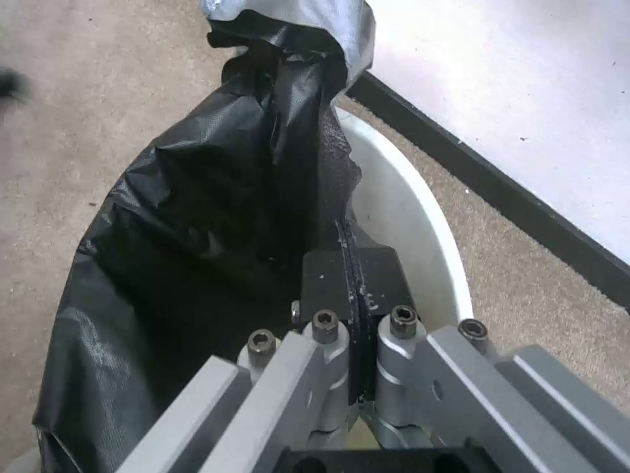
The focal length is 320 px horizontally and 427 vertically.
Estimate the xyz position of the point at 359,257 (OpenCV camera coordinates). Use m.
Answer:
(0.017, 0.006, 0.123)

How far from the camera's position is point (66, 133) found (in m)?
0.540

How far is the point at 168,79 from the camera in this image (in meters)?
0.585

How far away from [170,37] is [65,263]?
359 millimetres

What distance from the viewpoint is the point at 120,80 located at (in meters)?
0.577

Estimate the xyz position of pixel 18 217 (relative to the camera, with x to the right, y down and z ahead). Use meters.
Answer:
(-0.467, -0.024, 0.498)

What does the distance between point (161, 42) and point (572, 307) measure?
78.7cm

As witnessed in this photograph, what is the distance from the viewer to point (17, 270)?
47.7cm

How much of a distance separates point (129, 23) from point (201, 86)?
0.184 meters

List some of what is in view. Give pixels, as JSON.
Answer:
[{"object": "trash bag", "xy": [197, 224]}, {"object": "trash bin", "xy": [420, 217]}]

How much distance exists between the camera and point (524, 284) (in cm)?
48.8

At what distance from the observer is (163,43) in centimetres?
60.7

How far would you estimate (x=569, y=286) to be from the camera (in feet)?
1.604

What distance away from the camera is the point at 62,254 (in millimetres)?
486

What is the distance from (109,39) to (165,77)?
12.8cm
